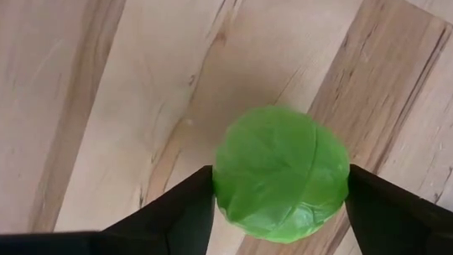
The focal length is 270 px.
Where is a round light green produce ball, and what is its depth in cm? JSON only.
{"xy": [280, 171], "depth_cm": 8.7}
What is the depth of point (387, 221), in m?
0.07
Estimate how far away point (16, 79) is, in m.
0.12
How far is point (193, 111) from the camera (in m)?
0.12
